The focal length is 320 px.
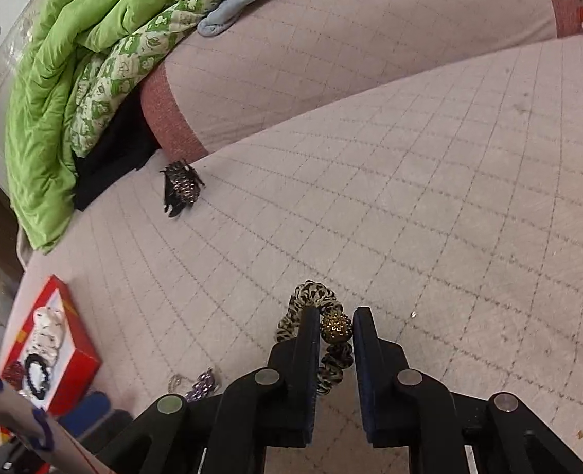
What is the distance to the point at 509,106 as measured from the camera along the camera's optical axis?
246 millimetres

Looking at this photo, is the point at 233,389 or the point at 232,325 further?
the point at 232,325

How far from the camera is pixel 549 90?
9.16 inches

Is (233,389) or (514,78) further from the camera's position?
(514,78)

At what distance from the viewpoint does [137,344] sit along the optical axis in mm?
272

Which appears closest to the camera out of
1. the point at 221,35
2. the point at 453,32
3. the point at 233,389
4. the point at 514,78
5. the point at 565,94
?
the point at 233,389

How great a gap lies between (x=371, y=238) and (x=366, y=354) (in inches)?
5.98

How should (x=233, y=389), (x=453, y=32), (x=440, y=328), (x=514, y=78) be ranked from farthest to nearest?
(x=453, y=32)
(x=514, y=78)
(x=440, y=328)
(x=233, y=389)

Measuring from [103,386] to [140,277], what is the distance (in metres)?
0.133

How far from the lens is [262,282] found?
250 millimetres

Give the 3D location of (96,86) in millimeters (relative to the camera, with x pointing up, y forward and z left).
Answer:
(265, 445, 361)

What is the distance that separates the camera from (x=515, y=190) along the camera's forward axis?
7.53 inches

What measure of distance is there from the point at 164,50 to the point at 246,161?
256 millimetres

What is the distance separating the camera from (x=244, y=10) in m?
0.378

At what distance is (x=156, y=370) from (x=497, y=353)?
0.258m

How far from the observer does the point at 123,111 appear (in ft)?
1.632

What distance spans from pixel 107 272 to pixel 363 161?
1.184 ft

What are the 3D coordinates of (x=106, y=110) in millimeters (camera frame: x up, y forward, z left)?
(224, 473, 345)

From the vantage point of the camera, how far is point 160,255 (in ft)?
1.135

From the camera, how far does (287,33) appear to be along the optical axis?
14.94 inches

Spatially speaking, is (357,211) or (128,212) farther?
(128,212)

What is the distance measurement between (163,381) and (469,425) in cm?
24.1

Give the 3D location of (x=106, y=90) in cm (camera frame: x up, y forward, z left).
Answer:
(24.8, 43.9, 33.1)
